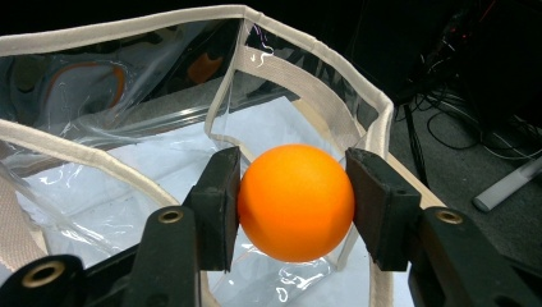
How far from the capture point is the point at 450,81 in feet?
5.647

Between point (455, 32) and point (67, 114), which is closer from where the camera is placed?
point (67, 114)

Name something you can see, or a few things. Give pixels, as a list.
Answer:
- round ball [294,202]

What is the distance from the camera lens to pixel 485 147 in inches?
55.91

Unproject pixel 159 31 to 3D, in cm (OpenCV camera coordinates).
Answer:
(-8.9, -9.7, 22.0)

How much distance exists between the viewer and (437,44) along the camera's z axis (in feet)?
4.975

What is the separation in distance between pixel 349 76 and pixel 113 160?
160 mm

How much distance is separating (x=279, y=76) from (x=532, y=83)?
135.5 cm

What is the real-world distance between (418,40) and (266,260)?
1.402 m

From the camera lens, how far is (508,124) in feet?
5.043

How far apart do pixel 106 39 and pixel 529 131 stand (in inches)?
77.78

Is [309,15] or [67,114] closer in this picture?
[67,114]

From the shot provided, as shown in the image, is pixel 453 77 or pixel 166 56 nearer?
pixel 166 56

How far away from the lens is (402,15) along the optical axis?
50.67 inches

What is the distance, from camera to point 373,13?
1328mm

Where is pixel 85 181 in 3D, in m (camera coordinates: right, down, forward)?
(-0.219, 0.033, 0.326)

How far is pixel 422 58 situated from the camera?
1.475 meters

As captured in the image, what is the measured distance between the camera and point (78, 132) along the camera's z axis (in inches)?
9.27
